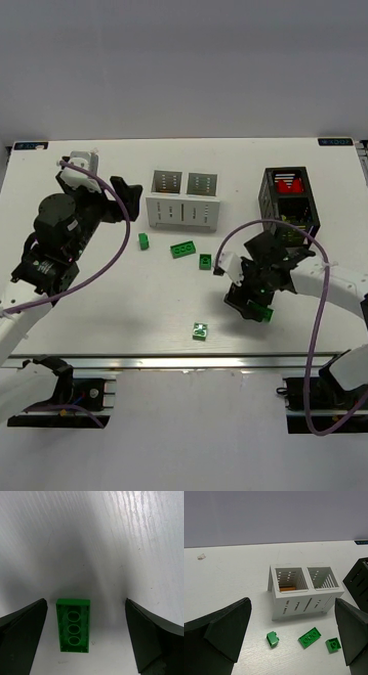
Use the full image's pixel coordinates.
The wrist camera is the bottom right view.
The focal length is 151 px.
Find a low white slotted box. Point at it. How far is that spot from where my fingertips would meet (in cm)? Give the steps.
Where the fingertips would meet: at (292, 601), depth ~ 14.9 cm
Low white slotted box: at (304, 604), depth ~ 41.4 cm
Ahead = object depth - fingertip depth = 41.4 - 14.9 = 26.5 cm
Right of the fingertips ~ 2.4 cm
Down from the fingertips ~ 3.9 cm
Distance = sqrt(ahead**2 + right**2 + down**2) = sqrt(26.5**2 + 2.4**2 + 3.9**2) = 26.9 cm
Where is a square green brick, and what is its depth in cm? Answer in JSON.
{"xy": [333, 644], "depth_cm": 43.9}
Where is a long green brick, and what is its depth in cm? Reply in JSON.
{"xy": [310, 637], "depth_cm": 44.1}
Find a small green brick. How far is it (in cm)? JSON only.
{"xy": [272, 638], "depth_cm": 39.1}
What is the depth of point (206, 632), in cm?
7.8
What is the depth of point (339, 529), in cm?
70.9
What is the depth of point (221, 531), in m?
0.531
